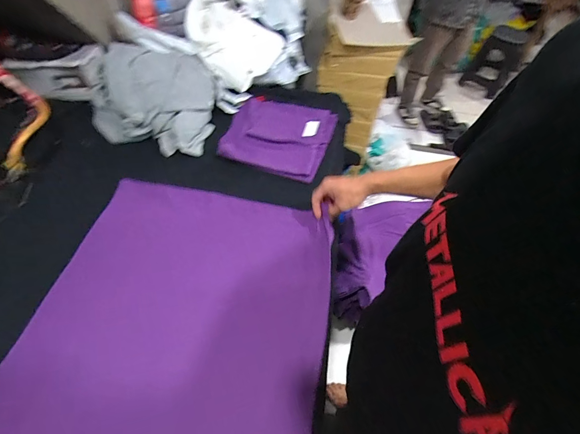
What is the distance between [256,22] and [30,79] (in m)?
0.676

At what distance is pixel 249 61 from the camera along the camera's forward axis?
0.952 metres

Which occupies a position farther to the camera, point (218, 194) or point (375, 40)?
point (375, 40)

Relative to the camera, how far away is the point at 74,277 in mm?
606

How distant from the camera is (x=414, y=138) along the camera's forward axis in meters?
2.312

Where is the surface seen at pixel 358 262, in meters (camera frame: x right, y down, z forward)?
(0.225, 0.150, 1.055)

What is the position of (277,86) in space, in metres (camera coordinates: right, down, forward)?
(-0.041, -0.426, 1.041)

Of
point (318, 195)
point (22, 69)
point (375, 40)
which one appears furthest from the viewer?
point (375, 40)

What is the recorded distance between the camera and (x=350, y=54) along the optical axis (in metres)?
1.379

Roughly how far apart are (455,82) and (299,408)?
104.29 inches

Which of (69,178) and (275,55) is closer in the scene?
(69,178)

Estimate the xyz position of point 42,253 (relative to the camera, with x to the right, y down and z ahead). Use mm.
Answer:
(-624, 93, 804)

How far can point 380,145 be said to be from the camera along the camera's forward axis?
1.888m

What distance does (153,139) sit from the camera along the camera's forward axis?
86.0 centimetres

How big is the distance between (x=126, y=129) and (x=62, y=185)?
0.211 meters

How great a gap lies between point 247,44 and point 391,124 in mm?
1566

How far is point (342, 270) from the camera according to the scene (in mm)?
1043

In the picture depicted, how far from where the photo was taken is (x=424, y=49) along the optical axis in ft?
6.586

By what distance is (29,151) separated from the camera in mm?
770

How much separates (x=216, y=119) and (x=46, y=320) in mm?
623

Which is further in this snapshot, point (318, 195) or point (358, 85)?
point (358, 85)

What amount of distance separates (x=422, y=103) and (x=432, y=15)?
28.20 inches

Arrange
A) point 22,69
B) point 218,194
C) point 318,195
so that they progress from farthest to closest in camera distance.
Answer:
point 22,69 > point 218,194 > point 318,195
